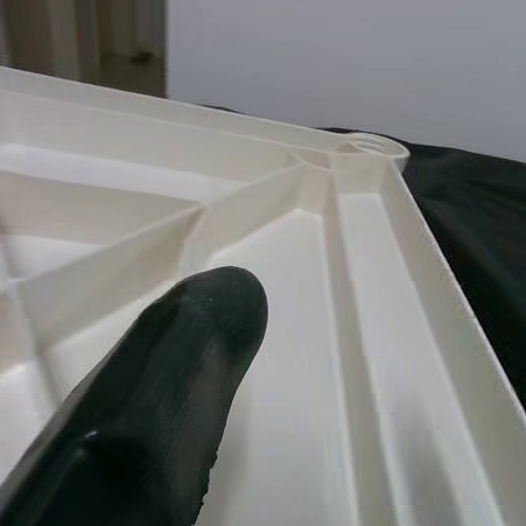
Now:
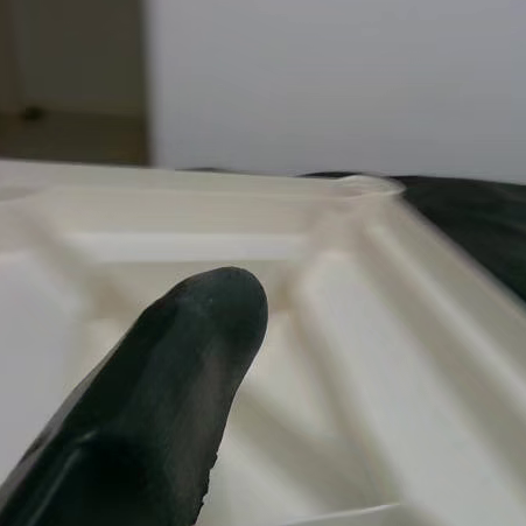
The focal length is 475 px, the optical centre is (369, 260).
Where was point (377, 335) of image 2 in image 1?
[302, 321]
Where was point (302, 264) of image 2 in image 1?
[253, 218]
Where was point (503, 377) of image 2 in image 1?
[441, 413]
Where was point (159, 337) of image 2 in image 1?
on the gripper
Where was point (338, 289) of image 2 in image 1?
[285, 256]
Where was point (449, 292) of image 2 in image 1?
[420, 283]
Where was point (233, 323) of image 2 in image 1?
on the gripper
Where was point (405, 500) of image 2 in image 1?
out of view
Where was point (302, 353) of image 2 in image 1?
hidden
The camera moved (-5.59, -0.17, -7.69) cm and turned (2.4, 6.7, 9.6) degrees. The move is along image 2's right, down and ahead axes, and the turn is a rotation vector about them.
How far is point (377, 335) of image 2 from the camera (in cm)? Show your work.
In image 1: (302, 321)
Lens distortion: small
Without the rotation = (302, 321) rotated by (-2.4, -6.7, -9.6) degrees = (257, 358)
Shift in x = 257 - 377 = -120 px
Pixels from centre = 257 - 369 = -112 px
Depth = (focal length * move right - pixels from centre * move ahead) / shift = (475 * (-5.59) - (-112) * (-7.69)) / (-120) = (-2655.25 - 861.28) / (-120) = -3516.53 / (-120) = 29.3 cm
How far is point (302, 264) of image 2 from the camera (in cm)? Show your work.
In image 1: (253, 218)
Lens distortion: small
Without the rotation = (253, 218) rotated by (-2.4, -6.7, -9.6) degrees = (189, 262)
Shift in x = 189 - 302 = -113 px
Pixels from centre = 189 - 369 = -180 px
Depth = (focal length * move right - pixels from centre * move ahead) / shift = (475 * (-5.59) - (-180) * (-7.69)) / (-113) = (-2655.25 - 1384.2) / (-113) = -4039.45 / (-113) = 35.7 cm
